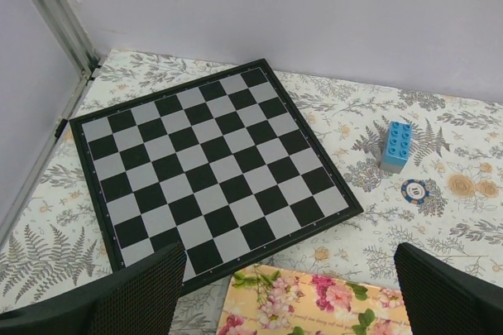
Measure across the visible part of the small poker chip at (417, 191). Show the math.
Real size ≈ 4.0 cm
Edge pixels: (401, 191), (428, 191)
Size in the image = 428 - 401 = 27 px
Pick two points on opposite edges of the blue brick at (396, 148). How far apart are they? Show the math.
Real size ≈ 7.3 cm
Edge pixels: (391, 171), (403, 123)
Size in the image = sqrt((403 - 391)^2 + (171 - 123)^2) = 49 px
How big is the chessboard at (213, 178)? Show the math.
Real size ≈ 31.2 cm
Edge pixels: (98, 215), (320, 145)
Size in the image = sqrt((320 - 98)^2 + (215 - 145)^2) = 233 px
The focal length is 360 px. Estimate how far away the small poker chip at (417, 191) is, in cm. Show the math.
Depth = focal length * real size / size in the image = 360 * 4.0 / 27 = 53.3 cm
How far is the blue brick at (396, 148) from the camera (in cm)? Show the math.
Depth = focal length * real size / size in the image = 360 * 7.3 / 49 = 53.6 cm
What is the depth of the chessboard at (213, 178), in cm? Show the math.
Depth = focal length * real size / size in the image = 360 * 31.2 / 233 = 48.2 cm
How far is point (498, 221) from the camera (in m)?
0.501
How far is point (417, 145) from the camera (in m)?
0.555
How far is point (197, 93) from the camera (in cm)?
55.1
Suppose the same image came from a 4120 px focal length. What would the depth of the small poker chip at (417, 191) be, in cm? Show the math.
Depth = focal length * real size / size in the image = 4120 * 4.0 / 27 = 610.4 cm
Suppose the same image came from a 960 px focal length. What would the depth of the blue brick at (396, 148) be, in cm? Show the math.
Depth = focal length * real size / size in the image = 960 * 7.3 / 49 = 143.0 cm
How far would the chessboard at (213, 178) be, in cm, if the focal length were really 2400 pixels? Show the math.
Depth = focal length * real size / size in the image = 2400 * 31.2 / 233 = 321.4 cm
